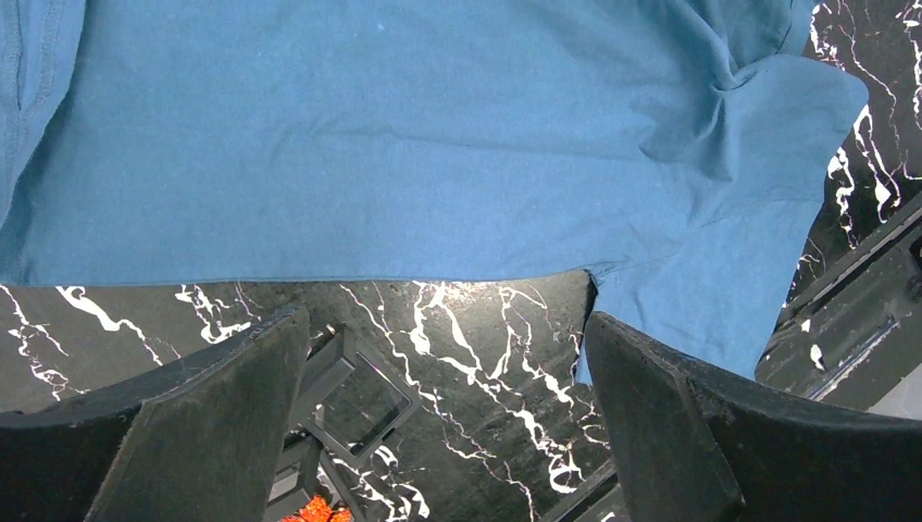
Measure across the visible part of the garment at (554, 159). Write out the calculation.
Actual size ~ 55.4 cm
Edges: (64, 99), (822, 193)
Apparent size = sqrt((822 - 64)**2 + (193 - 99)**2) = 764 px
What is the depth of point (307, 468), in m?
0.308
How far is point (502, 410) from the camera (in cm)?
36.2
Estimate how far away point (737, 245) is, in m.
0.385
